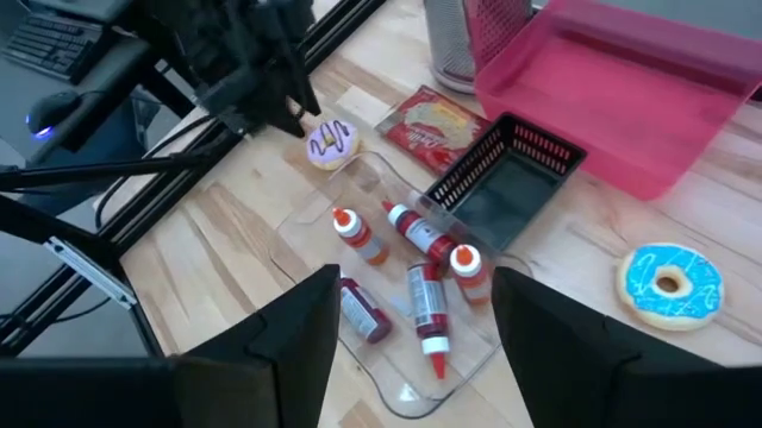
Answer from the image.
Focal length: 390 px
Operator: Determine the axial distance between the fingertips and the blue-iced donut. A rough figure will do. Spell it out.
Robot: twenty centimetres
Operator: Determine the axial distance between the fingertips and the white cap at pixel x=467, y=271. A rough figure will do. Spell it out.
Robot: twenty-two centimetres
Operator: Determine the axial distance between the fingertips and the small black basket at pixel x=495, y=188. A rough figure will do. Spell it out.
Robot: thirty-seven centimetres
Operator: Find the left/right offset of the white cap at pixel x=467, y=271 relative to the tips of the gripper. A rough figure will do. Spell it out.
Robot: seven centimetres to the right
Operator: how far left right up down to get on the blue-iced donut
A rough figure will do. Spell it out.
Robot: twenty-six centimetres to the right, fourteen centimetres down
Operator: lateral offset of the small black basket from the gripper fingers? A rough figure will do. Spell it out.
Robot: thirteen centimetres to the right
